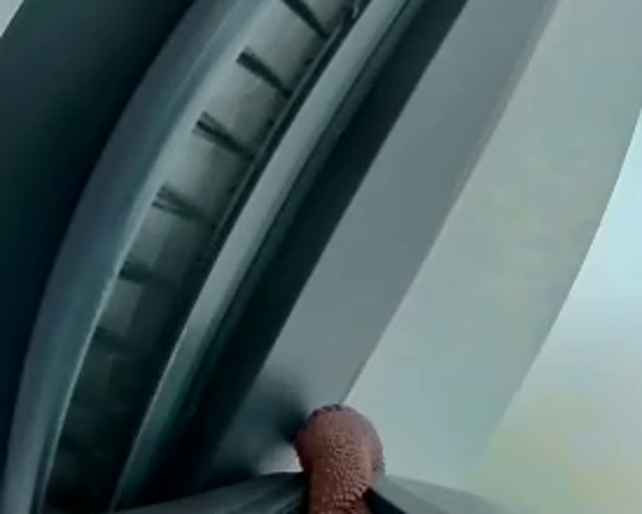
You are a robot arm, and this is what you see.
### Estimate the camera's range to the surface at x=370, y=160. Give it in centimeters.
7.6

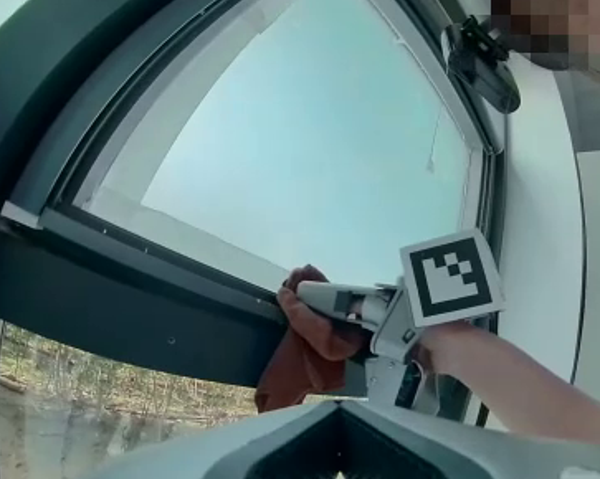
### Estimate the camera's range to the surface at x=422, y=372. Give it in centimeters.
17.4

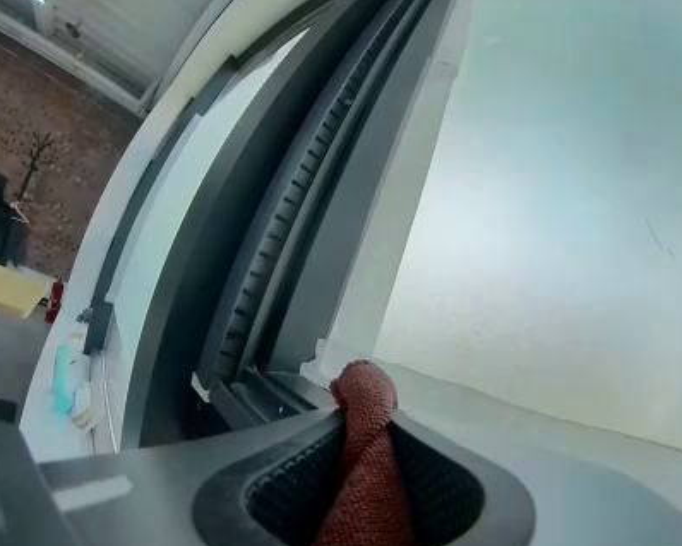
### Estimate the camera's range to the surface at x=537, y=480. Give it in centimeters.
9.5

